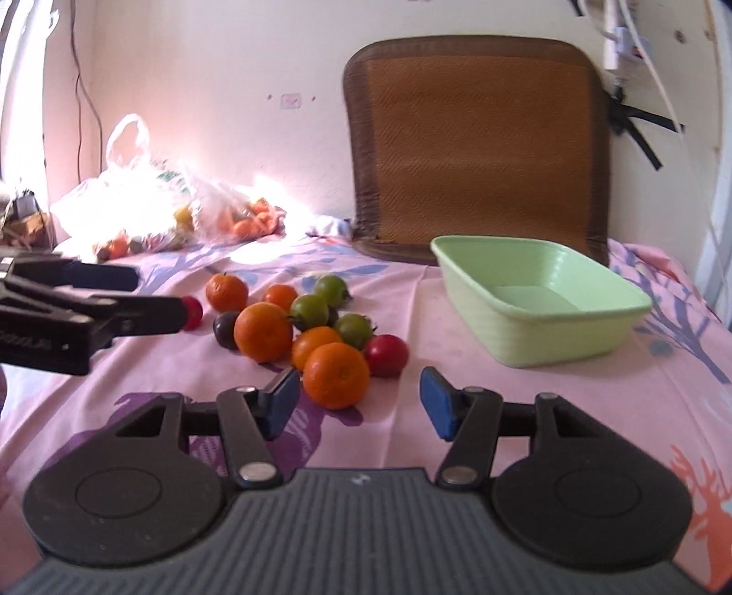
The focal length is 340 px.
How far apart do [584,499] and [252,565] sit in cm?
5.3

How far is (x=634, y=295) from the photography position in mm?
227

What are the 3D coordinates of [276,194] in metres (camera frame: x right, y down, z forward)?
(-0.137, -0.168, 0.551)

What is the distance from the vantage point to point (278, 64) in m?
0.447

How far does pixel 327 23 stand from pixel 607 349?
0.552 metres

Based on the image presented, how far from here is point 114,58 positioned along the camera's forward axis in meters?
0.484

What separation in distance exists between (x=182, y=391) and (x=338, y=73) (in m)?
0.468

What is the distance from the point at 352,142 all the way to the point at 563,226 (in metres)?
0.334

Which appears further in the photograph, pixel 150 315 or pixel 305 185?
pixel 305 185

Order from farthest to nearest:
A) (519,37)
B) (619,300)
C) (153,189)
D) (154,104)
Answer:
(154,104)
(153,189)
(519,37)
(619,300)

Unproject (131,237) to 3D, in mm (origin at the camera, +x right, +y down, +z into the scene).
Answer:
(-350, -87, 440)

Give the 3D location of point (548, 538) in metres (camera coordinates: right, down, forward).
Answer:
(0.029, 0.037, 0.036)

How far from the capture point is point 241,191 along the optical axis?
517 millimetres

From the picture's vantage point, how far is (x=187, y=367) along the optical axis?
0.714ft

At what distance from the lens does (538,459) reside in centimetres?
5.4

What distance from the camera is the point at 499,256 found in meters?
0.343

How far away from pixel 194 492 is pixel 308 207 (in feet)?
1.755

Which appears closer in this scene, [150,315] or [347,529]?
[347,529]

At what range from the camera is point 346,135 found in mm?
478

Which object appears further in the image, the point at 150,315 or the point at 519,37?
the point at 519,37

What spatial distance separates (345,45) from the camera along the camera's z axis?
412 millimetres

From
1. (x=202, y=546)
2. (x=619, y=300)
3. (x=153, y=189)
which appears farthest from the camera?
(x=153, y=189)
